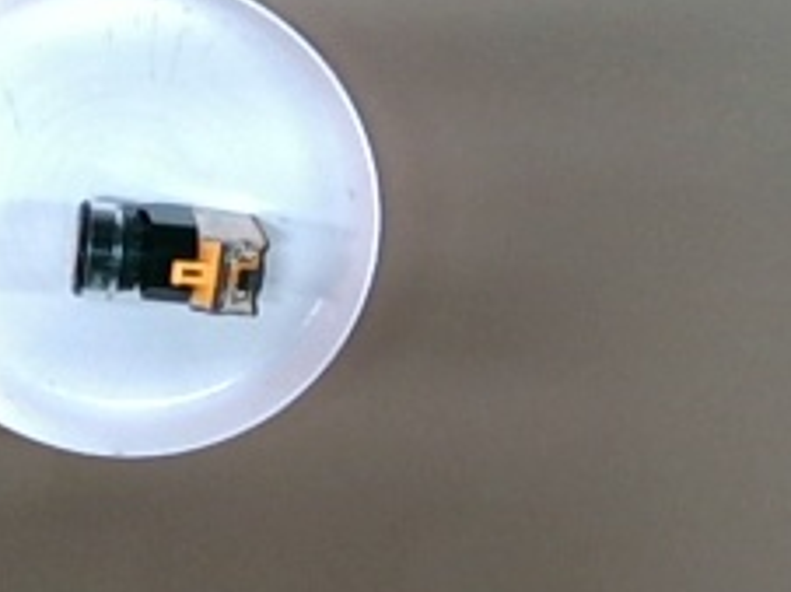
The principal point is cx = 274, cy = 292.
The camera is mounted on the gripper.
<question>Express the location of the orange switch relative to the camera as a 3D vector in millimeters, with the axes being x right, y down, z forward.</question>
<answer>(-35, -13, 472)</answer>
